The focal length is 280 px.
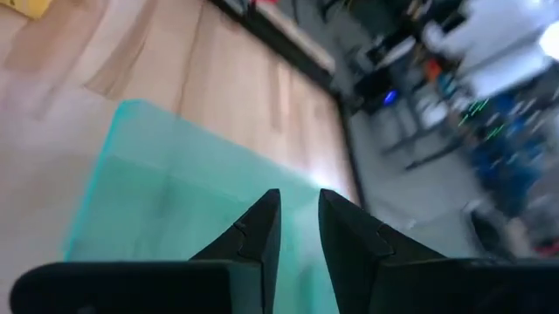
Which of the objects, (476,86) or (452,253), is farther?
(476,86)

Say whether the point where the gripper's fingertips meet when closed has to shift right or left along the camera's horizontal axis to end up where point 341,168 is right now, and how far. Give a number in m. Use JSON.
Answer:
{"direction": "right", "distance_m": 0.108}

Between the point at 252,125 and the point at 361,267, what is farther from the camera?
the point at 252,125

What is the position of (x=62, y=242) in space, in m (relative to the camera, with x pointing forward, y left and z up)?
(0.187, 0.143, -0.058)

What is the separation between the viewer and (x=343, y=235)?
0.085 meters

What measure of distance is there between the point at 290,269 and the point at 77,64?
0.294 meters

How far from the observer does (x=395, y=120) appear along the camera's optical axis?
3.491 m

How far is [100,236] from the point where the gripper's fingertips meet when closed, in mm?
172

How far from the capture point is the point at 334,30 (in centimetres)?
390.8

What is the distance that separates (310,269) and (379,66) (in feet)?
12.580

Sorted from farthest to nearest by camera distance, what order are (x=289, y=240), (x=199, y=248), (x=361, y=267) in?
(x=289, y=240) → (x=199, y=248) → (x=361, y=267)

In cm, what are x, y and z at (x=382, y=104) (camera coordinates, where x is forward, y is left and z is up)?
(346.9, -127.5, 62.6)

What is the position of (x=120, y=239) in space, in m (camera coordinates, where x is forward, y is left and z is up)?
(0.213, 0.118, -0.063)

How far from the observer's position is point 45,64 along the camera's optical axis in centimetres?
23.1

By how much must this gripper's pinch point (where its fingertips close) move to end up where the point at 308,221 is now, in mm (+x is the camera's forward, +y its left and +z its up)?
(272, -31, -70)

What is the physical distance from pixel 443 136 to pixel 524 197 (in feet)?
5.044

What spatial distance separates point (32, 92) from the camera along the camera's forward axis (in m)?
0.215

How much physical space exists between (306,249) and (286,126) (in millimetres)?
194

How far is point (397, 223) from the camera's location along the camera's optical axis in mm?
2637

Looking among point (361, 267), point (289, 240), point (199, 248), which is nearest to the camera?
point (361, 267)

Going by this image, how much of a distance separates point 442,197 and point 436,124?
52.48 inches

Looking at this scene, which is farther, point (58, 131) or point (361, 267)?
point (58, 131)

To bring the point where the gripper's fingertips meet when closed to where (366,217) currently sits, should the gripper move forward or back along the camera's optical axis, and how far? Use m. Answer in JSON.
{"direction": "back", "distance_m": 0.028}

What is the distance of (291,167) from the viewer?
413 millimetres

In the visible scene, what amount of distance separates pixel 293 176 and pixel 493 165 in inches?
182.35

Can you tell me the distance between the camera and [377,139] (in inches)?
129.86

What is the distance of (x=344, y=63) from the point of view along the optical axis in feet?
12.243
